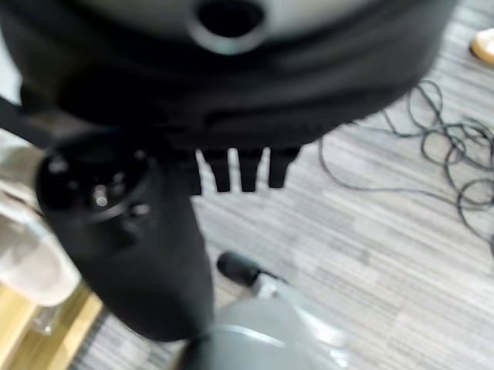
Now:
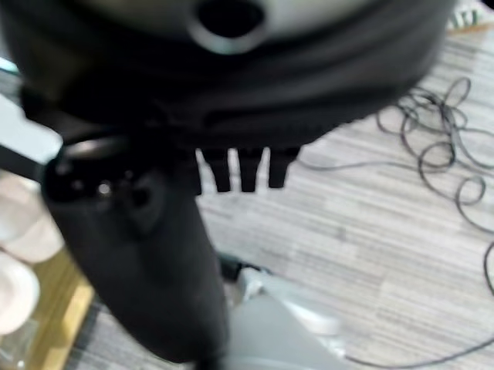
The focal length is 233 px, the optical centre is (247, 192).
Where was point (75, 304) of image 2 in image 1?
hidden
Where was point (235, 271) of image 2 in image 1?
[252, 277]
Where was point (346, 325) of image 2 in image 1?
[354, 348]
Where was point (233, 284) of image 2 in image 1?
[248, 287]
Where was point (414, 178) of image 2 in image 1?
[450, 212]
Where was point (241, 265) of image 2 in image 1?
[259, 272]
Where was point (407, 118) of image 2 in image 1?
[453, 148]
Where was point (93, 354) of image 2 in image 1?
[111, 330]
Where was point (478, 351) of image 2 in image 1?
out of view
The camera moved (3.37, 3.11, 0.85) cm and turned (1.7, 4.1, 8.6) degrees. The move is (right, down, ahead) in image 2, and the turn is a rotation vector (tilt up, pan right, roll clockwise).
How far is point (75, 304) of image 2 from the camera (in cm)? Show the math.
In image 1: hidden, so can't triangulate
Depth by eye ~ 44.4 cm
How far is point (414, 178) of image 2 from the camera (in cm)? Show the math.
In image 1: (450, 212)
Lens distortion: small
Corrected for the turn = (450, 212) rotated by (-1.7, -4.1, -8.6) degrees = (424, 190)
Parallax in y = 190 - 178 = 12 px
Pixels from centre = 190 - 192 = -2 px
Depth = (focal length * move down - pixels from centre * move ahead) / parallax = (233 * 3.11 - (-2) * 0.85) / 12 = (724.63 - (-1.7)) / 12 = 726.33 / 12 = 60.5 cm
